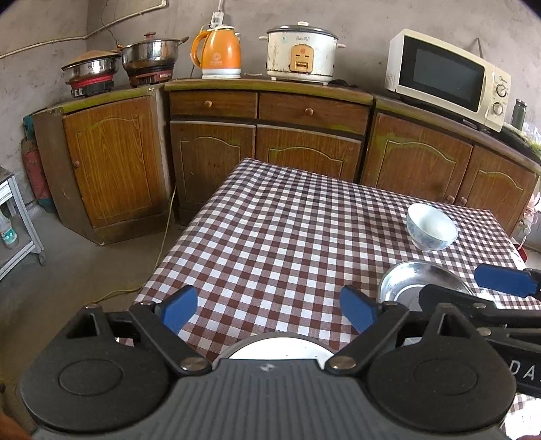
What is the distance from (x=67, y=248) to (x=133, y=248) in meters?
0.424

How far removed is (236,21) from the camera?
3.201 feet

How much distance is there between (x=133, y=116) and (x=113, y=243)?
61.7 cm

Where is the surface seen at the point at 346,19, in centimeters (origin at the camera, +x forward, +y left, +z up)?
(84.7, -37.2, 100.4)

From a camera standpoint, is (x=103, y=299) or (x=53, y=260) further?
(x=53, y=260)

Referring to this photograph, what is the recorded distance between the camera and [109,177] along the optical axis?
2.917 ft

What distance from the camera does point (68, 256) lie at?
0.965 m

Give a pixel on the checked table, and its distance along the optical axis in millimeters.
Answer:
(287,237), 487 millimeters

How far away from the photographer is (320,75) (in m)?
0.787

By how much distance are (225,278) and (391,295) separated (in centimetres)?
27.3

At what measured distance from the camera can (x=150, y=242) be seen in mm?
1095

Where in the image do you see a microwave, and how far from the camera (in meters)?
(446, 74), 0.571 meters

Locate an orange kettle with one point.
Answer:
[218, 54]

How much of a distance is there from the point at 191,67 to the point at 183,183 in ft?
2.002

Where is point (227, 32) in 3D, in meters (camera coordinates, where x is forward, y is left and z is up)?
(0.766, 0.166, 0.785)

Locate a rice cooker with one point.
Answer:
(301,54)

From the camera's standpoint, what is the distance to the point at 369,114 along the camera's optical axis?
706mm

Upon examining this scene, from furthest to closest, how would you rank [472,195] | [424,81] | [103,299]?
1. [103,299]
2. [472,195]
3. [424,81]

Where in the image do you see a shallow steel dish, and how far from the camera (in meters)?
[406,284], 0.390 meters

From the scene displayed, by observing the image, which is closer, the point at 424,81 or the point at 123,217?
the point at 424,81

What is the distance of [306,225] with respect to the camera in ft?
1.711

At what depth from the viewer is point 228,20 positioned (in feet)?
3.223
